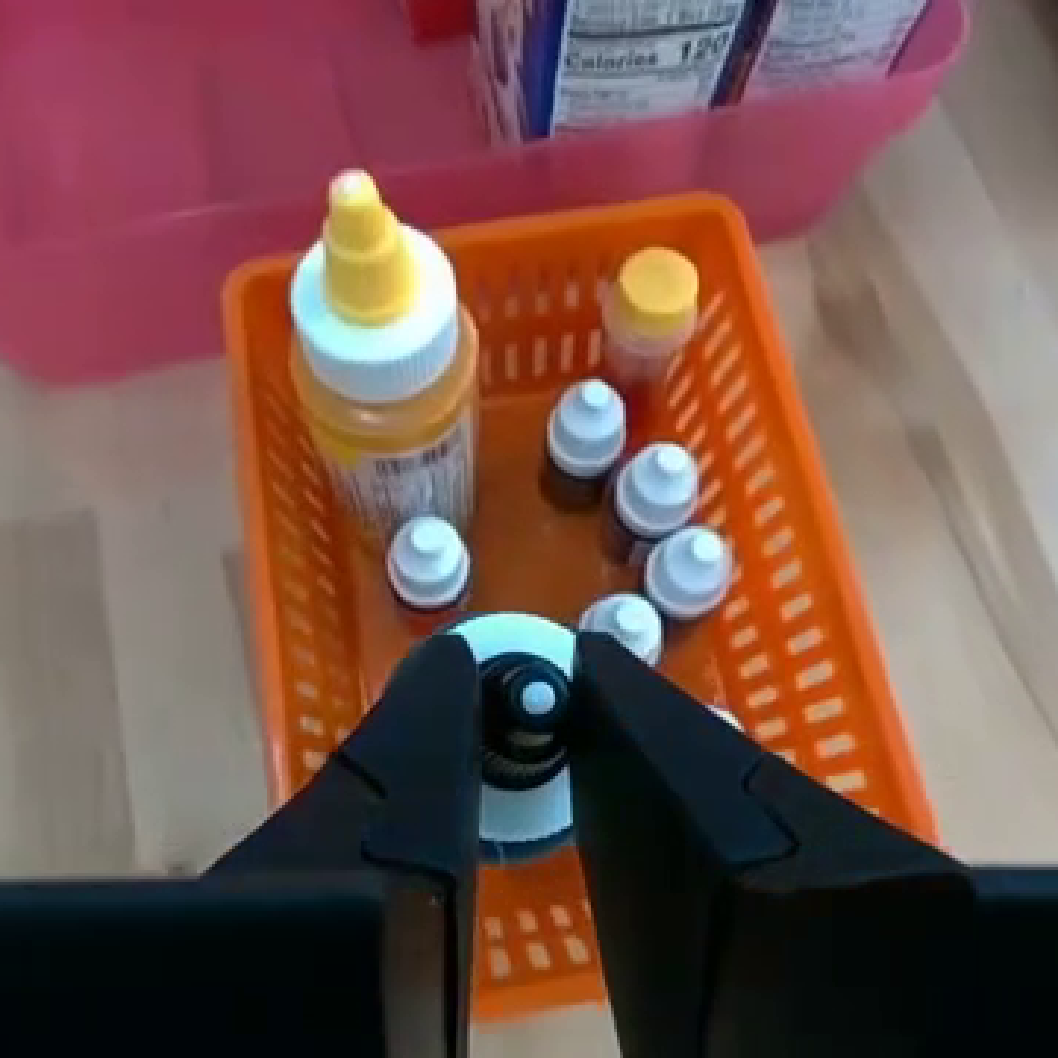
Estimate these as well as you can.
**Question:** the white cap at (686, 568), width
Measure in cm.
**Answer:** 1.7 centimeters wide.

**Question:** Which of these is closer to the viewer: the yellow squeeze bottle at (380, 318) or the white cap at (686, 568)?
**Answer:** The yellow squeeze bottle, by the look of it.

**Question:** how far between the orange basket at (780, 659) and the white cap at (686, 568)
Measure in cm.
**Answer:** Somewhere around 3.0 centimeters.

